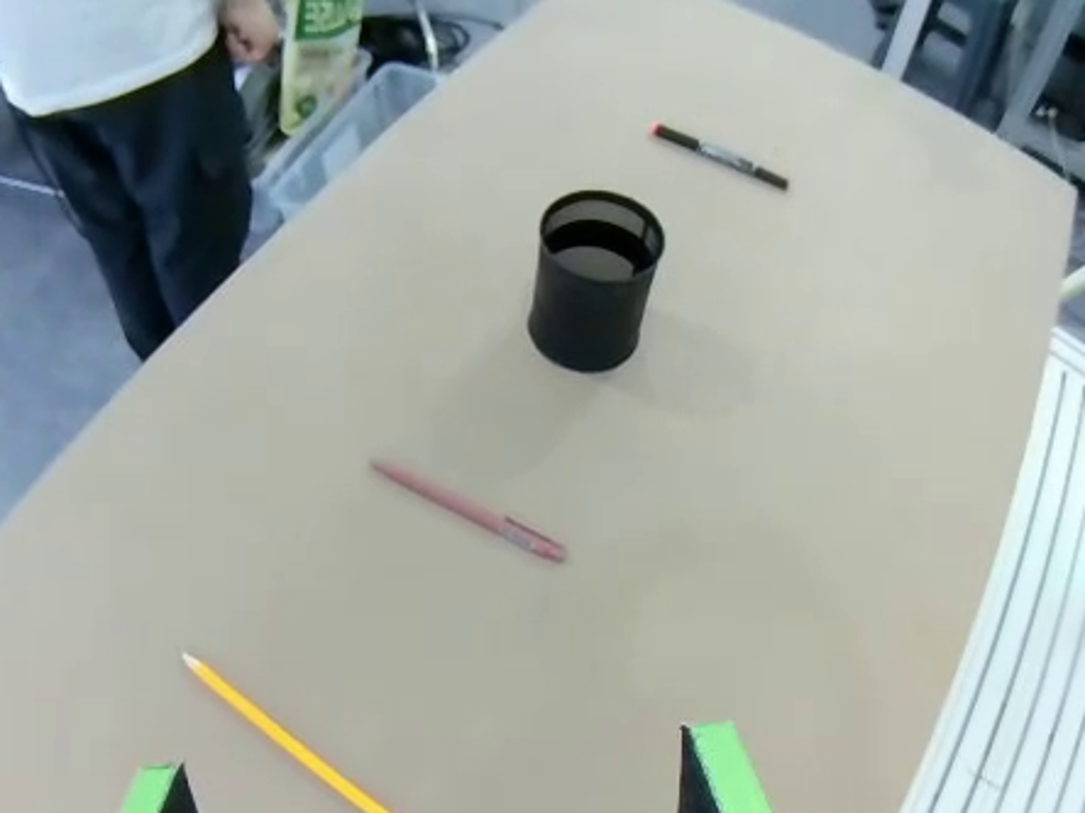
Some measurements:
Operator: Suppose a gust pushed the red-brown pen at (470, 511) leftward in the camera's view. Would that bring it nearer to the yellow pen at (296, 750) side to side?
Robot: yes
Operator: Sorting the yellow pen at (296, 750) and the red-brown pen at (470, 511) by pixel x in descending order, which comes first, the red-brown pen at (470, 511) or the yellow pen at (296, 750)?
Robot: the red-brown pen
